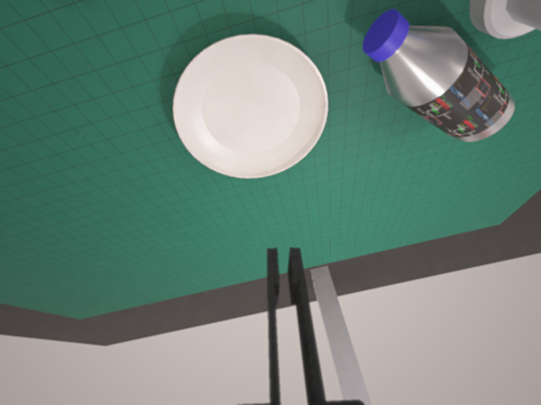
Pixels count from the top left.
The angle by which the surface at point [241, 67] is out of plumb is 90°.
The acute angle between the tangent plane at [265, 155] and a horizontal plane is 20°.
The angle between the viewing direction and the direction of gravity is 52°.
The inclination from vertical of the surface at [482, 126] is 81°.
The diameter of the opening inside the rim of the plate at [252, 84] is 6 in.
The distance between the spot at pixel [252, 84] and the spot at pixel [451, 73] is 6 in.
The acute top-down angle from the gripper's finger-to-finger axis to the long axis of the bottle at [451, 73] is 28°.
